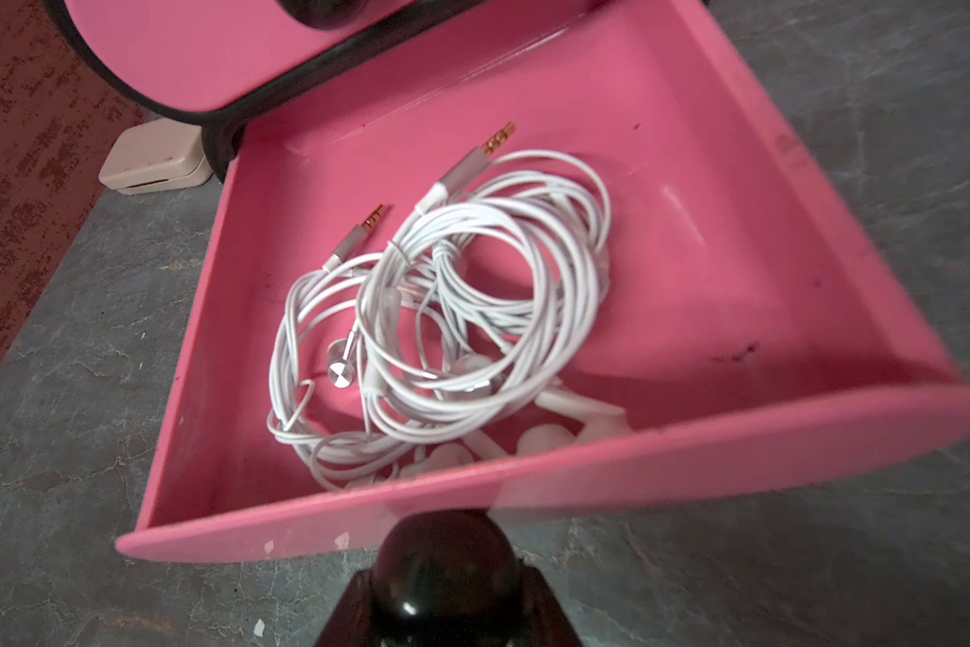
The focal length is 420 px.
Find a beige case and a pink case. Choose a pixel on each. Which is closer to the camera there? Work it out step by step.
Beige case: at (155, 157), depth ≈ 41.5 cm
Pink case: at (763, 348), depth ≈ 9.2 cm
Depths: 9.2 < 41.5
Answer: pink case
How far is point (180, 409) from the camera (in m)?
0.127
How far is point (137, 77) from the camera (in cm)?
14.7
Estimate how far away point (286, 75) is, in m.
0.141
